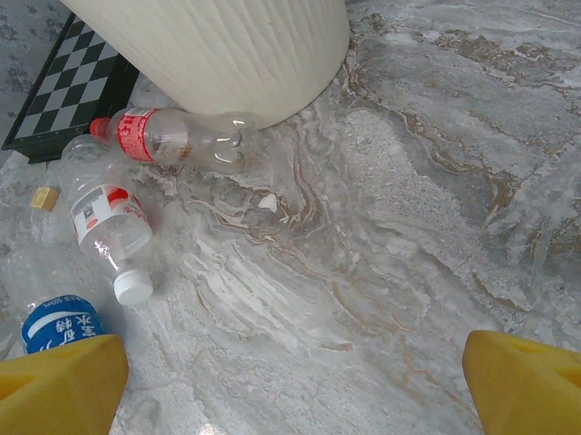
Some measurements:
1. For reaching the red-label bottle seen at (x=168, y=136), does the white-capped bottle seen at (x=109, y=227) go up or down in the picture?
up
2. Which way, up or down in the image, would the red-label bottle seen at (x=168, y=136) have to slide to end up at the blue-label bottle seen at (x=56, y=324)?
down
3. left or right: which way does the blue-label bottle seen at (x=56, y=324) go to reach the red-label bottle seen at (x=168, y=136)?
right
